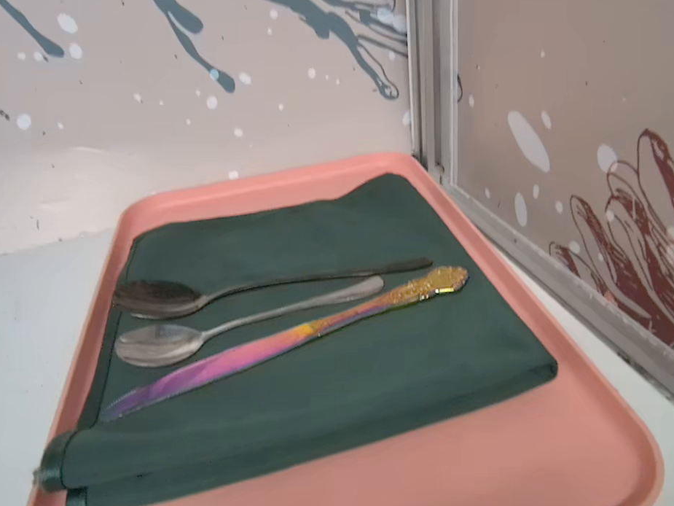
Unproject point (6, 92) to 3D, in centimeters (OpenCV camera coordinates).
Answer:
(-28.7, -13.0, 46.1)

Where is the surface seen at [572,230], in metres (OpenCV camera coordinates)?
(0.200, -0.017, 0.401)

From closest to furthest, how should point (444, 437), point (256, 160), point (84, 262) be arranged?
point (444, 437) → point (84, 262) → point (256, 160)

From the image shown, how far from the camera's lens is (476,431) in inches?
9.20

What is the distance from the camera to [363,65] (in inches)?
21.09

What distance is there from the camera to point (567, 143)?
0.39m

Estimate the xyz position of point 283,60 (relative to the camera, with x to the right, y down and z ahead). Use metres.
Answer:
(-0.052, -0.181, 0.512)

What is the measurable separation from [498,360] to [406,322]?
61 mm

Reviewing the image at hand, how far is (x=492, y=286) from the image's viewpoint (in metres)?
0.31

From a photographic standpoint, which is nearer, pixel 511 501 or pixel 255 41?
pixel 511 501

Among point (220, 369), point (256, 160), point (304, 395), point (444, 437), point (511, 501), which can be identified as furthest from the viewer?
point (256, 160)

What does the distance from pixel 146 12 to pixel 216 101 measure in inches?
3.55

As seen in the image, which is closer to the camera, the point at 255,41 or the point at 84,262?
the point at 84,262

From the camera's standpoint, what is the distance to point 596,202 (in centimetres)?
36.9

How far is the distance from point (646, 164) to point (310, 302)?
9.57 inches

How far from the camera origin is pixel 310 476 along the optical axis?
0.23m

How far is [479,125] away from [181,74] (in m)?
0.30

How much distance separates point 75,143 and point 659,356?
524mm

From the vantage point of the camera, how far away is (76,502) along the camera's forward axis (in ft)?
0.72

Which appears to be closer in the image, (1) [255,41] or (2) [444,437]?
(2) [444,437]

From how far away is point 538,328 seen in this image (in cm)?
28.1

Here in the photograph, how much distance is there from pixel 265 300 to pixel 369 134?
0.30 m

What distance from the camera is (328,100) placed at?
0.54 meters
